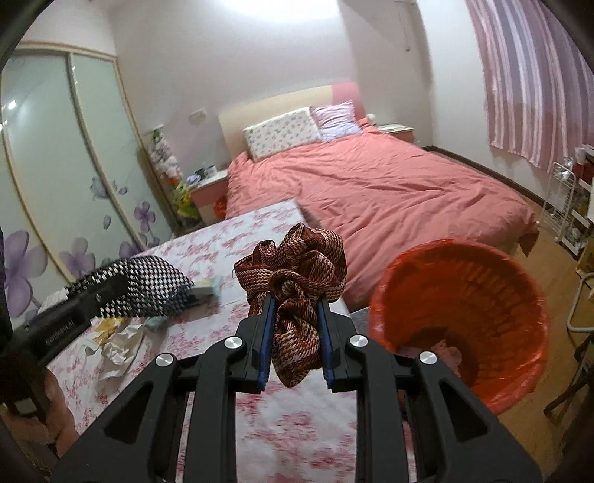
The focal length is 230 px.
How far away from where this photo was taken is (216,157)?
7.104 ft

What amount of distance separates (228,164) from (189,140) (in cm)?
50.2

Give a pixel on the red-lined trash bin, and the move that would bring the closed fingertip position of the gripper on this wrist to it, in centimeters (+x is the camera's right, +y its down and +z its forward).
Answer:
(483,268), offset (31.4, 0.7, 16.3)

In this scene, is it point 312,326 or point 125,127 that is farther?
point 125,127

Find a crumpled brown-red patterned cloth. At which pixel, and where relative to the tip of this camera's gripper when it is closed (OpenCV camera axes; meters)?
(297, 270), offset (-0.001, -0.021, -0.007)

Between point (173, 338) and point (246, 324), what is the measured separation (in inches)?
11.00

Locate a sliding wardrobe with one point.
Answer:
(56, 148)

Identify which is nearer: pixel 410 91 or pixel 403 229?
pixel 403 229

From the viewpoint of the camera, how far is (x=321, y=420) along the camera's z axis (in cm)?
16.9

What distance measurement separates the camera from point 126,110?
5.133 ft

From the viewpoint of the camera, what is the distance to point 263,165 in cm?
178.2

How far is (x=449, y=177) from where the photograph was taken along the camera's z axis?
3.254 ft

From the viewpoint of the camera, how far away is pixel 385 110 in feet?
7.291

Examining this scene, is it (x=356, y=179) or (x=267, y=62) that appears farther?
(x=267, y=62)

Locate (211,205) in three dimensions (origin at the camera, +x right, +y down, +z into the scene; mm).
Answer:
(-809, -349, 2056)

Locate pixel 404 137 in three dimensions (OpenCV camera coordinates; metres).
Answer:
(1.132, -1.108, 2.059)

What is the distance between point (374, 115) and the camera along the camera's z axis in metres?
2.244

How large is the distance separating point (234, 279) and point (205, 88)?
2.254 metres

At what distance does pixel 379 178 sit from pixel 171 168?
1.898 m

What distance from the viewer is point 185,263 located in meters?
0.441
